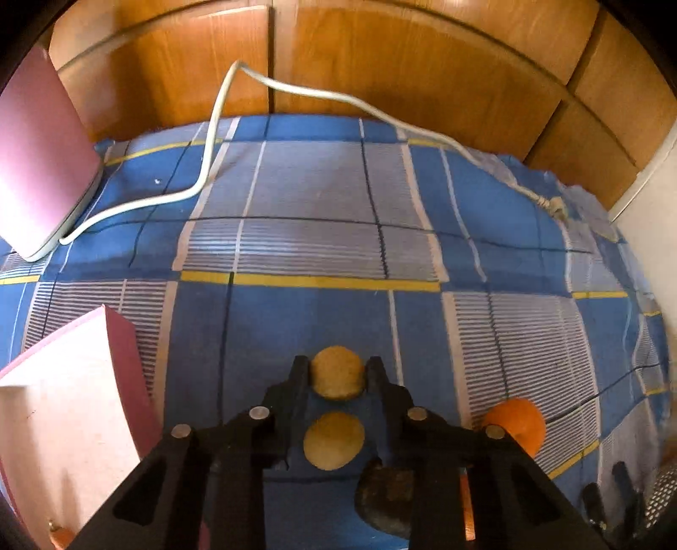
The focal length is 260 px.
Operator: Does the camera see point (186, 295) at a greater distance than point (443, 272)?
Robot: No.
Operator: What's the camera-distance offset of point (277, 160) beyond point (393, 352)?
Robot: Approximately 5.7 cm.
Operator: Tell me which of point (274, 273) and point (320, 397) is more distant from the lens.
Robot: Point (274, 273).
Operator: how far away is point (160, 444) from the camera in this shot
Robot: Approximately 5.5 cm.
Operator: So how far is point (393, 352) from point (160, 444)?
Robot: Approximately 12.1 cm.
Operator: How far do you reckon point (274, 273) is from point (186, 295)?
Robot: Approximately 5.5 cm.
